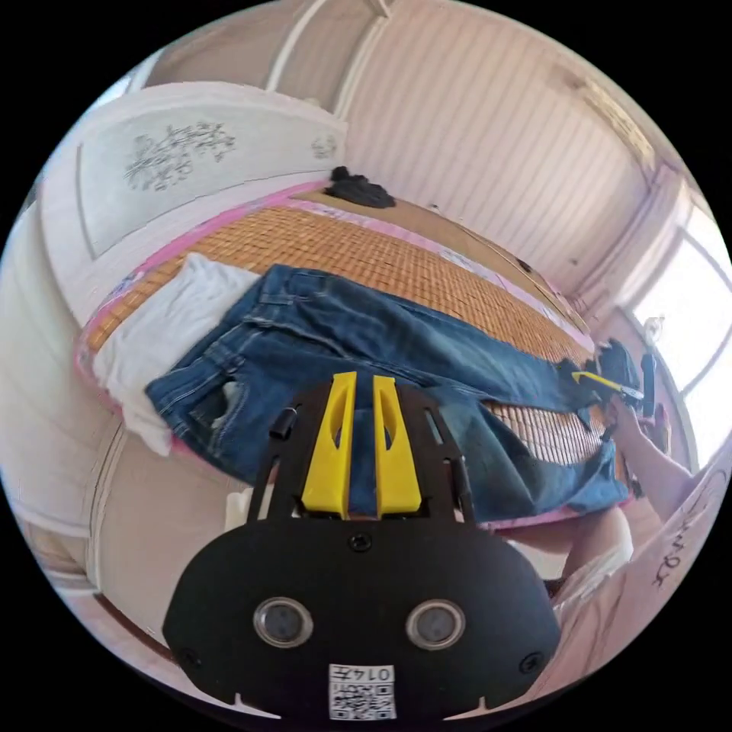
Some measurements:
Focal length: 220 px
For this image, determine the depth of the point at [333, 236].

24.8 in

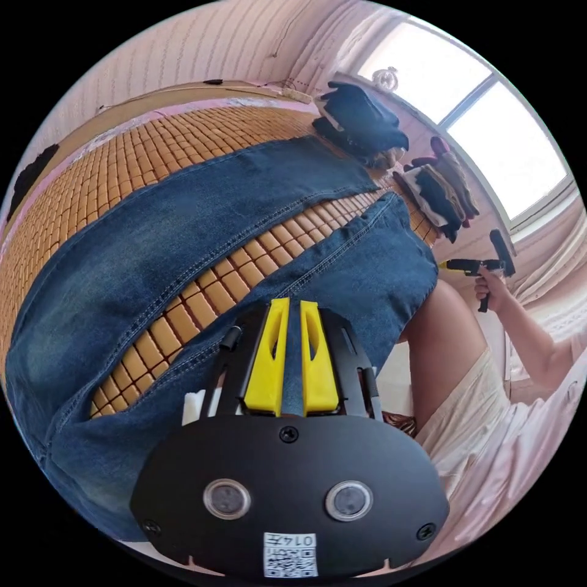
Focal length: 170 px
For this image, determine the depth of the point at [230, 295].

7.5 in

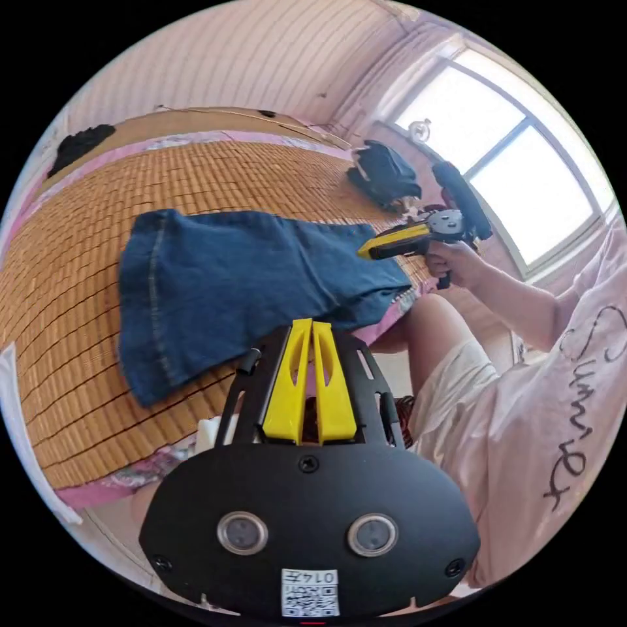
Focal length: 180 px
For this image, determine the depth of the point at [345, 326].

12.1 in

